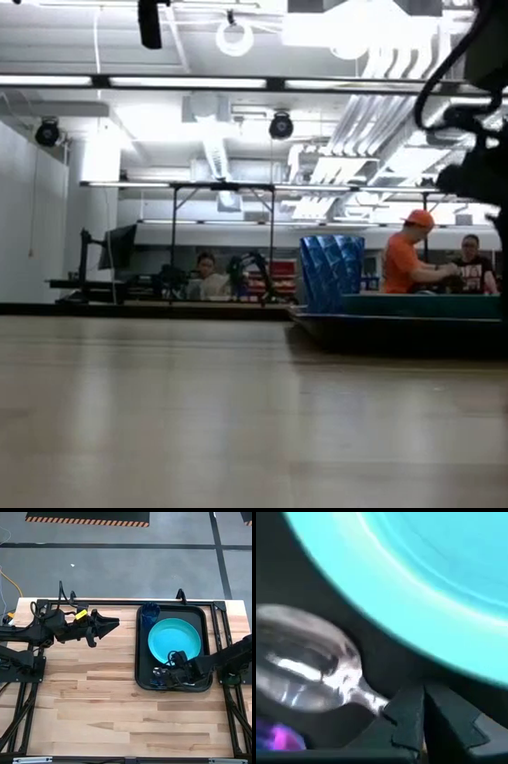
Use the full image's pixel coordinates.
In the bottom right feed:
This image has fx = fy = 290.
### Say the depth of the spot at (355, 635). In centimetres, please.
The spot at (355, 635) lies at roughly 13.1 centimeters from the camera.

### how much further is the spot at (411, 676) than the spot at (467, 731) from the cam
In centimetres, please.
The spot at (411, 676) is more remote from the camera than the spot at (467, 731) by 6.6 centimeters.

### Between the spot at (457, 729) and the spot at (408, 665), what's closest to the camera?
Of the spot at (457, 729) and the spot at (408, 665), the lower depth value goes to the spot at (457, 729).

### Find the depth of the spoon located at (294, 658). In centimetres, please.
The distance from the camera to the spoon located at (294, 658) comes out to 13.6 centimeters.

### From where this photo was taken, how far away is the spot at (348, 702)? In centimetres, please.
The depth at the spot at (348, 702) is 13.2 centimeters.

### Tell me how far into the scene the spot at (276, 635) sits, measured from the camera. In centimetres, please.
The camera sees the spot at (276, 635) at a depth of 13.7 centimeters.

